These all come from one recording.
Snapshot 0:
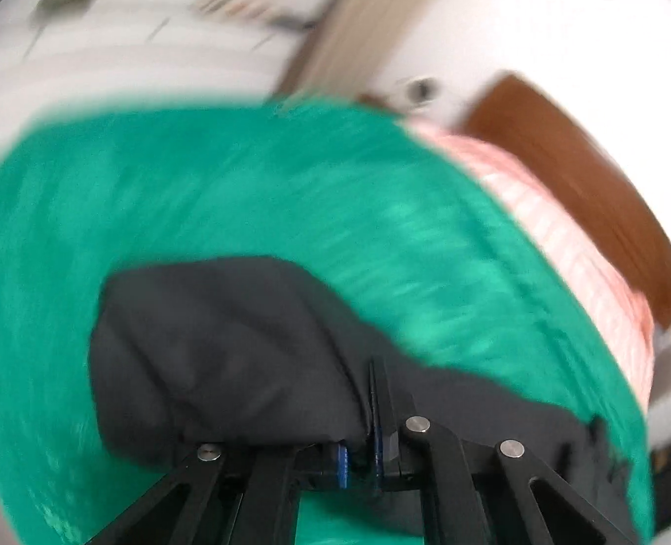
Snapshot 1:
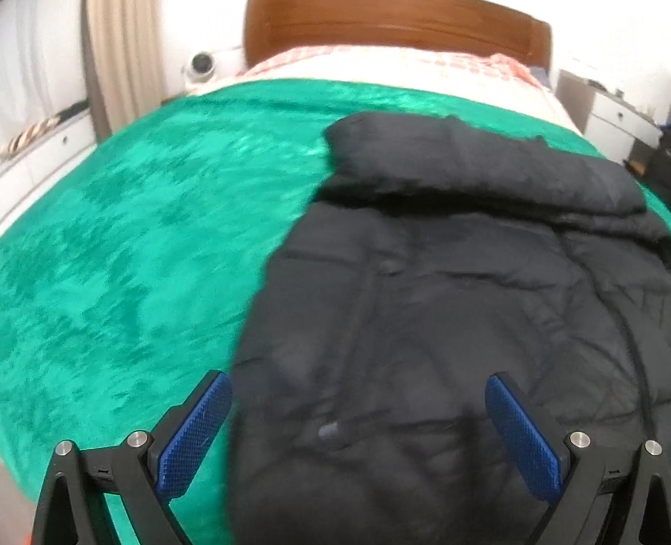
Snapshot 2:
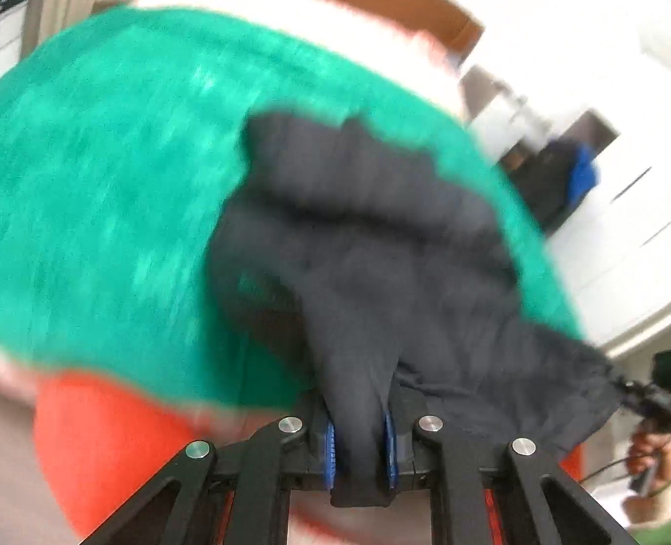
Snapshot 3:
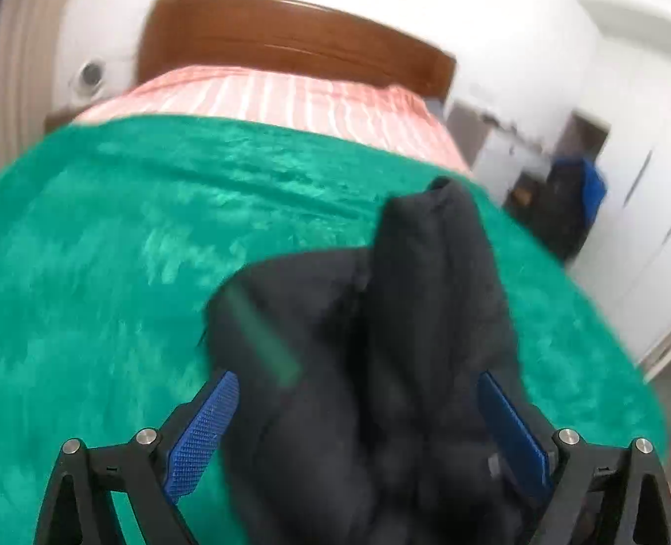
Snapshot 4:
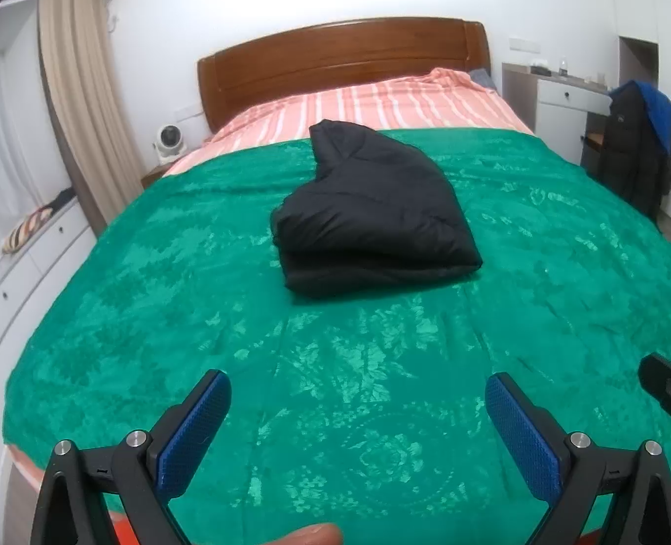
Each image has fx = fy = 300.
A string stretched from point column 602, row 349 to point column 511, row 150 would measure 0.86 m.
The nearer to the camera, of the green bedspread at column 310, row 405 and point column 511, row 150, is the green bedspread at column 310, row 405.
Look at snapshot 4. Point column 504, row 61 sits 1.49 m from the camera.
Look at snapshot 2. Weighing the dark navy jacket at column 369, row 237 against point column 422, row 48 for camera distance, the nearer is the dark navy jacket at column 369, row 237.
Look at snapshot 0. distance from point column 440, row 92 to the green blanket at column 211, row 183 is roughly 2.07 m
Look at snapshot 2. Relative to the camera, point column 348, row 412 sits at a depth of 0.08 m.
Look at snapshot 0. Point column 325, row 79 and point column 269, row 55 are 0.46 m apart.
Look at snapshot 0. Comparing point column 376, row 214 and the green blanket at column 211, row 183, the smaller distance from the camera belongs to the green blanket at column 211, row 183.
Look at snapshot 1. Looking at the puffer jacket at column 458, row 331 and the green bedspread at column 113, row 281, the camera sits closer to the puffer jacket.
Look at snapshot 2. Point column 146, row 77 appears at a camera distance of 0.41 m.
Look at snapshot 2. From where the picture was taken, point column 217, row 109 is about 0.44 m away.
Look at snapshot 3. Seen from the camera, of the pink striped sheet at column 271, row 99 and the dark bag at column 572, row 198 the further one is the dark bag.
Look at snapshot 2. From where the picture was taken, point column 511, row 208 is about 0.84 m away.
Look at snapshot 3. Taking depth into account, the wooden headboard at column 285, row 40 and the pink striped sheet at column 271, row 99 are 0.56 m apart.
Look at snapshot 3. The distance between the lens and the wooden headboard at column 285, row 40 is 1.34 m.
